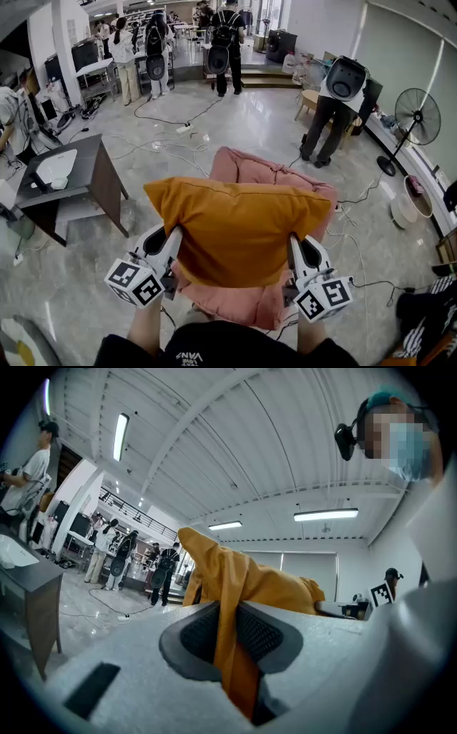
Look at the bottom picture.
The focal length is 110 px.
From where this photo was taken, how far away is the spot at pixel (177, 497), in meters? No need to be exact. 2.8
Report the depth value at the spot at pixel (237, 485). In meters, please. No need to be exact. 2.0
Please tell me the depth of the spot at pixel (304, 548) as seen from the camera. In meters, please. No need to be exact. 3.1
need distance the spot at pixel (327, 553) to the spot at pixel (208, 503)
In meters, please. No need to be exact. 3.9
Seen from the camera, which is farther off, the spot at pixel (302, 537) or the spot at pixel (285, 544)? spot at pixel (285, 544)
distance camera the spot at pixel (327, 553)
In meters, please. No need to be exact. 2.7
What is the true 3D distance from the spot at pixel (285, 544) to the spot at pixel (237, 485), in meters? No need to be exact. 2.6
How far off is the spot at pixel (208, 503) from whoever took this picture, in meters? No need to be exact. 2.8
